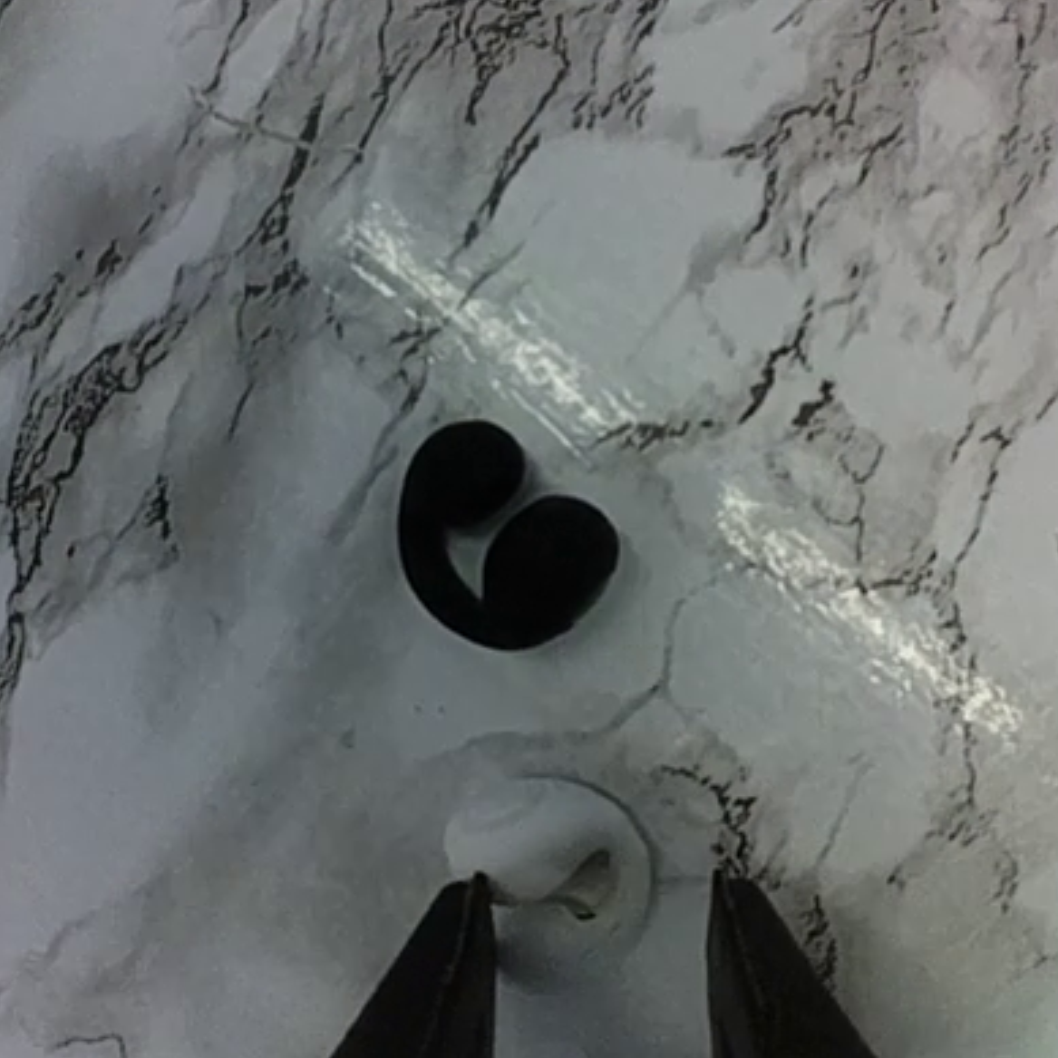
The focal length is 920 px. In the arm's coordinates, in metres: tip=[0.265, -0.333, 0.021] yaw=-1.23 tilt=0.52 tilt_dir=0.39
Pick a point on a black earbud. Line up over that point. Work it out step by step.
Black earbud: at (556, 550)
Going straight down, the gripper lands at: (605, 882)
Gap right in the picture ≈ -0.004 m
Gap up in the picture ≈ 0.042 m
Picture right, in the arm's axes = (cos(yaw), sin(yaw)) = (cos(-1.23), sin(-1.23)) = (0.334, -0.942)
Picture up, in the arm's axes = (-sin(yaw), cos(yaw)) = (0.942, 0.334)
Move = gap right × picture right + gap up × picture up = -0.004 × (0.334, -0.942) + 0.042 × (0.942, 0.334) = (0.038, 0.018) m
Target = tip + move = (0.265, -0.333) + (0.038, 0.018) = (0.303, -0.315) m
Distance to move = √(0.038² + 0.018²) = 0.042 m
Already lined up (within 0.02 m)? 0.042 ≥ 0.02, so no
